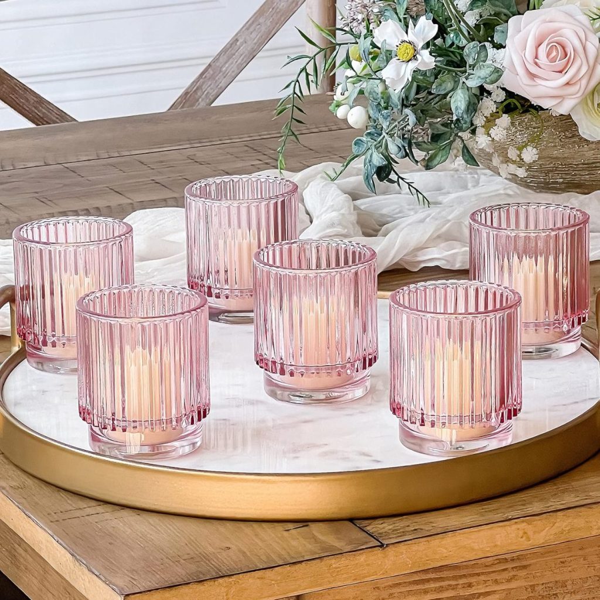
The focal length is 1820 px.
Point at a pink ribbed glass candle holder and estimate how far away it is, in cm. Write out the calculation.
Location: (455, 365)
Edge pixels: (454, 454), (455, 281)
Span in pixels = sqrt((455 - 454)^2 + (454 - 281)^2) = 173 px
Physical span: about 9.1 cm
Distance = focal length * physical span / span in pixels = 1820 * 9.1 / 173 = 95.7 cm
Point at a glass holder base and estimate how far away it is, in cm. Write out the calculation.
Location: (147, 443)
Edge pixels: (89, 444), (201, 442)
Span in pixels = sqrt((201 - 89)^2 + (444 - 442)^2) = 112 px
Physical span: about 5.9 cm
Distance = focal length * physical span / span in pixels = 1820 * 5.9 / 112 = 95.9 cm
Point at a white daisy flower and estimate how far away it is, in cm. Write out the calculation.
Location: (405, 50)
Edge pixels: (394, 90), (421, 17)
Span in pixels = sqrt((421 - 394)^2 + (90 - 17)^2) = 78 px
Physical span: about 5.7 cm
Distance = focal length * physical span / span in pixels = 1820 * 5.7 / 78 = 133.0 cm
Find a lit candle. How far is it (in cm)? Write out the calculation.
Location: (143, 399)
Edge pixels: (141, 347), (143, 445)
Span in pixels = sqrt((143 - 141)^2 + (445 - 347)^2) = 98 px
Physical span: about 5.1 cm
Distance = focal length * physical span / span in pixels = 1820 * 5.1 / 98 = 94.7 cm
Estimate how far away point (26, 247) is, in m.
1.103
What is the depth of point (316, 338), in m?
1.020
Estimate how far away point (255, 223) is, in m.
1.189
